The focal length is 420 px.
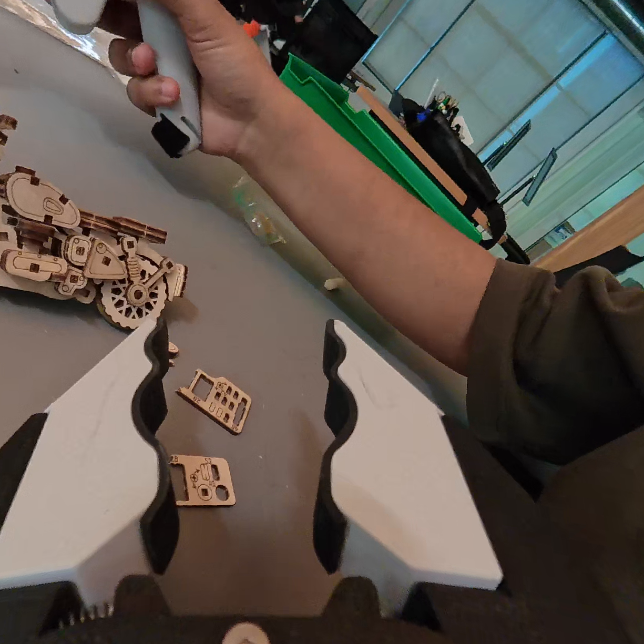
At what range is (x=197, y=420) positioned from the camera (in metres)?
0.191

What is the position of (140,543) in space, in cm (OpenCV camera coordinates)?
(-2.9, 3.6, 6.1)

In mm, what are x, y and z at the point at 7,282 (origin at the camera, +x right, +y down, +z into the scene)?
(-123, -15, 149)

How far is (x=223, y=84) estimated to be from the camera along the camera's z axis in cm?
27.6

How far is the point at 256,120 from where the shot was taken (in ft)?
0.972

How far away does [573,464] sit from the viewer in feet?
1.153

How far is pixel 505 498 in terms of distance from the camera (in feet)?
0.254

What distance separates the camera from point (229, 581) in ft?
0.493

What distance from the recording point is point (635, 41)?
5.214 meters

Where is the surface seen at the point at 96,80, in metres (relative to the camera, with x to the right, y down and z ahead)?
(-0.194, -0.202, 0.352)

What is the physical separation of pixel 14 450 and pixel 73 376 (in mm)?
97

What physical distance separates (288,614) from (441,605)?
0.132 meters

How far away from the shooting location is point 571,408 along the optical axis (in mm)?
378

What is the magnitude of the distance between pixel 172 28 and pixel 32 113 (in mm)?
102

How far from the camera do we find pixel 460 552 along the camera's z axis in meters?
0.066

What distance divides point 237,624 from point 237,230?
0.337m
